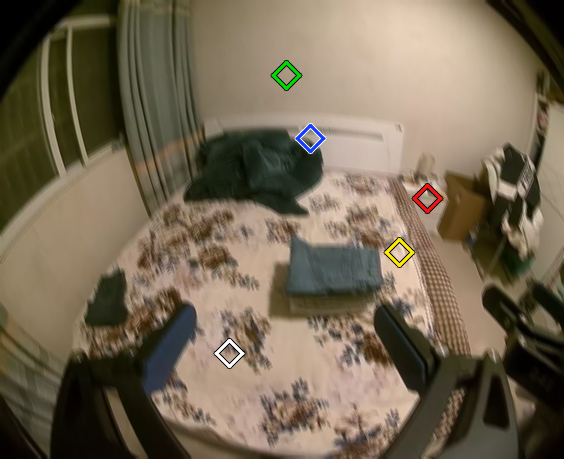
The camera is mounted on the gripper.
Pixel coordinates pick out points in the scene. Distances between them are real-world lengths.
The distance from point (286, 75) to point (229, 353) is 1.82 m.
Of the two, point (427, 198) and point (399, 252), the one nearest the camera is point (399, 252).
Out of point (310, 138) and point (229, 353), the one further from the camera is point (310, 138).
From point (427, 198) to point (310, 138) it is 1.04 m.
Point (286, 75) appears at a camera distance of 1.35 m.
